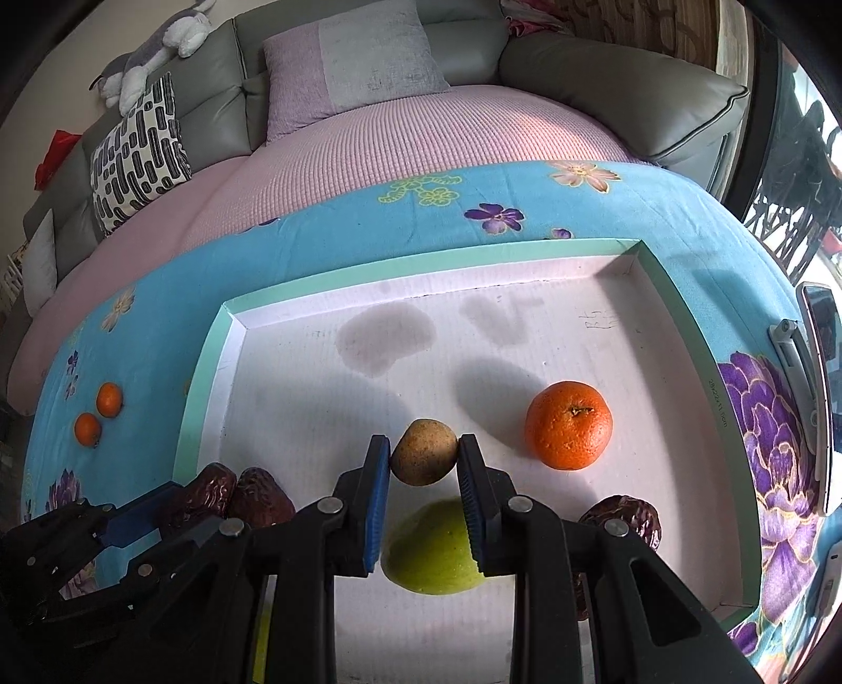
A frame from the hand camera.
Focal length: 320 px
- Reading the scene left to right like a line of text, which comes first, the orange at (569, 432) or the small brownish fruit at (424, 458)? Return JSON.
- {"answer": "the small brownish fruit"}
- Seen from the camera, does reaching the green fruit at (434, 553) from its left put the hand between the orange at (569, 432) and the green fruit at (434, 553)? Return JSON.
- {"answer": "no"}
